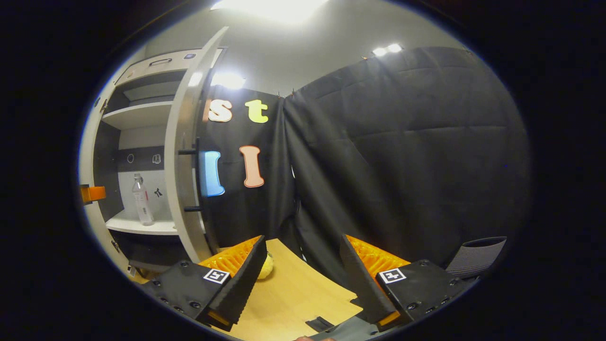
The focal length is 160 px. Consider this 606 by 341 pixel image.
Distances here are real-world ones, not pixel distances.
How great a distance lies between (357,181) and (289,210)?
54.2cm

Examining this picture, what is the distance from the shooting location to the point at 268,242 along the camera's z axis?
826 millimetres

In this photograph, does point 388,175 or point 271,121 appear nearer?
point 388,175

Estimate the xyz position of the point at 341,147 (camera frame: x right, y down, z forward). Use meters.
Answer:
(0.202, -0.164, 0.782)

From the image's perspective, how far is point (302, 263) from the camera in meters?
0.62

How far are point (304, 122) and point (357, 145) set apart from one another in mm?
466

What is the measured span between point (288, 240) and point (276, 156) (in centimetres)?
70.3

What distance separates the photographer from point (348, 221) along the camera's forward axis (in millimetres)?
758

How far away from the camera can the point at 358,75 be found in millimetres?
663

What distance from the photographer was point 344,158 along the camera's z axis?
2.518 feet

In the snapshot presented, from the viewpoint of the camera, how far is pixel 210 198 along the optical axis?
71.1 centimetres

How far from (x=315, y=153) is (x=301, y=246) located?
0.76 meters

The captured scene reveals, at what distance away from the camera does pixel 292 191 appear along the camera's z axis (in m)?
1.06

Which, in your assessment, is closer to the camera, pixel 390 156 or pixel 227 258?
pixel 227 258

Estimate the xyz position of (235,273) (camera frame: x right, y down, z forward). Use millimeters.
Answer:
(-45, 74, 71)

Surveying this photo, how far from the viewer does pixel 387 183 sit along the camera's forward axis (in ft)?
1.98

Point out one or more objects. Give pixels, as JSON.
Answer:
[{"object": "desk", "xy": [293, 299]}]

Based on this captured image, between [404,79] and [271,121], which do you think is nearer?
[404,79]
